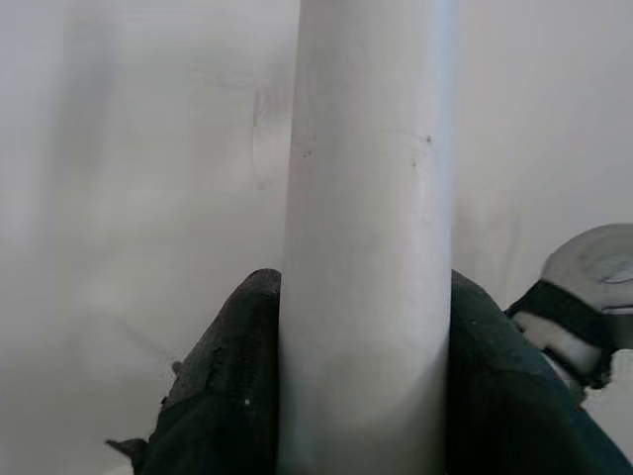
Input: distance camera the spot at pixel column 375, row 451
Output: I'd say 6.2 centimeters.
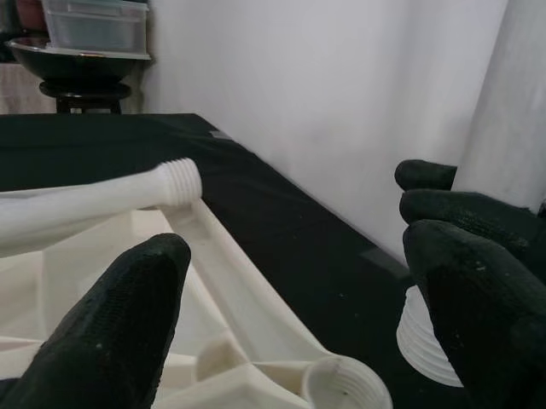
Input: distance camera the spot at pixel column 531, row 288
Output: I'd say 6.2 centimeters.
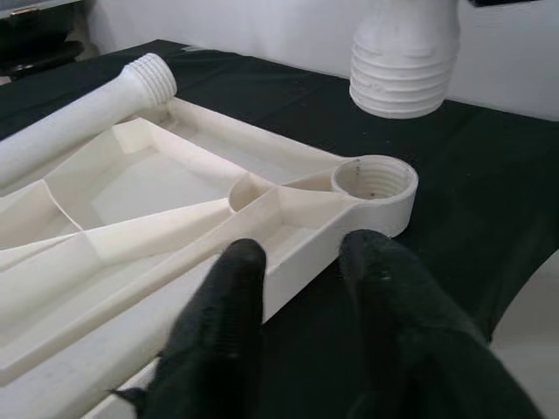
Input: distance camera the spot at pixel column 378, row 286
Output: I'd say 6.9 centimeters.
